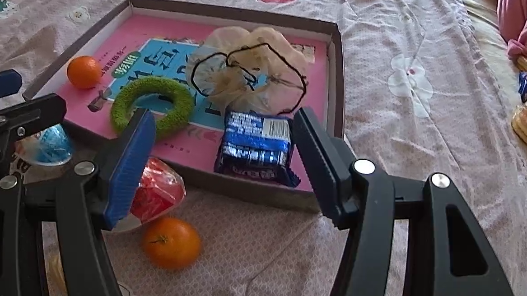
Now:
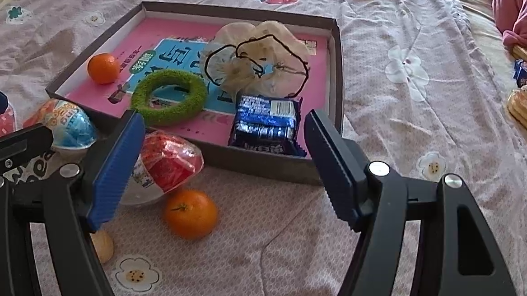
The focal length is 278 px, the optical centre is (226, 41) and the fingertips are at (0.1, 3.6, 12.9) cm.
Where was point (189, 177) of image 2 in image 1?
[170, 208]
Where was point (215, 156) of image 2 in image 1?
[200, 179]
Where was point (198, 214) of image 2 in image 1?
[179, 248]
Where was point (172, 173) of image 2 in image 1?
[150, 204]
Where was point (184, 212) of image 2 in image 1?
[164, 244]
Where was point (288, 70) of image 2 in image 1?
[284, 83]
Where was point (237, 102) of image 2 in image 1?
[226, 119]
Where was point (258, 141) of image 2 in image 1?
[247, 166]
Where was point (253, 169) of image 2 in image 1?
[241, 195]
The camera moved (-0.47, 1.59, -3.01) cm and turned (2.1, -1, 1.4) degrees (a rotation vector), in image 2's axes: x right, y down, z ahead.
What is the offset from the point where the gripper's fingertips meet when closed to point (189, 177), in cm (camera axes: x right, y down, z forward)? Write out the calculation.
Match in image 1: (170, 208)
Lens distortion: too large to triangulate
Depth: about 17.3 cm
Right of the camera: about -2.5 cm
Down from the camera: about 9.4 cm
Offset = (right, down, depth) - fingertips = (-2.5, 9.4, 17.3) - (0.1, 3.6, 12.9) = (-2.6, 5.8, 4.4) cm
Between the fingers? no
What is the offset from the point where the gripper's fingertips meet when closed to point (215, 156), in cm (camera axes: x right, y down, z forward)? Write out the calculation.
Match in image 1: (200, 179)
Lens distortion: too large to triangulate
Depth: about 21.1 cm
Right of the camera: about -0.9 cm
Down from the camera: about 9.3 cm
Offset = (right, down, depth) - fingertips = (-0.9, 9.3, 21.1) - (0.1, 3.6, 12.9) = (-1.0, 5.7, 8.2) cm
Between the fingers? no
